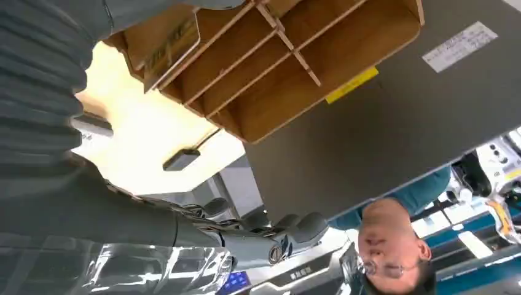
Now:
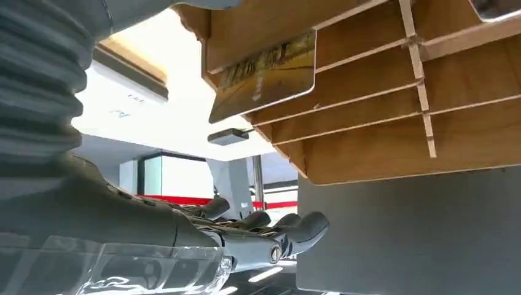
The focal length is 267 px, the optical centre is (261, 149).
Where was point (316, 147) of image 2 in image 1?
[243, 115]
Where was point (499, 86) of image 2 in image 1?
[325, 18]
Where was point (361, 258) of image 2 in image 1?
[316, 193]
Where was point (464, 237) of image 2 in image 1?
[376, 142]
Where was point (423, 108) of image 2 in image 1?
[290, 48]
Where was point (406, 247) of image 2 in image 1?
[343, 169]
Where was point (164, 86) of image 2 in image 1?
[105, 120]
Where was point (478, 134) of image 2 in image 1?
[340, 58]
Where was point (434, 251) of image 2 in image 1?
[361, 162]
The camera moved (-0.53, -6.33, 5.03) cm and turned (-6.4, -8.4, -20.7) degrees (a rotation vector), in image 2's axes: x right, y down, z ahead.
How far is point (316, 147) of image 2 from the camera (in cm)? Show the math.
Same point in image 1: (243, 115)
Lens distortion: small
With the camera's turn undone = (243, 115) rotated by (6.4, 8.4, 20.7) degrees = (300, 87)
Parallax in y = 87 - 147 = -60 px
Pixels from centre = 87 - 149 = -62 px
Depth = (focal length · move down - pixels from centre · move ahead) / parallax = (267 · (-6.33) - (-62) · 5.03) / (-60) = (-1690.11 - (-311.86)) / (-60) = -1378.25 / (-60) = 23.0 cm
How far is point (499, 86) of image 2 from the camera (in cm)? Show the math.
Same point in image 1: (325, 18)
Lens distortion: small
With the camera's turn undone = (325, 18) rotated by (6.4, 8.4, 20.7) degrees = (427, 13)
Parallax in y = 13 - 86 = -73 px
Pixels from centre = 13 - 149 = -136 px
Depth = (focal length · move down - pixels from centre · move ahead) / parallax = (267 · (-6.33) - (-136) · 5.03) / (-73) = (-1690.11 - (-684.08)) / (-73) = -1006.03 / (-73) = 13.8 cm
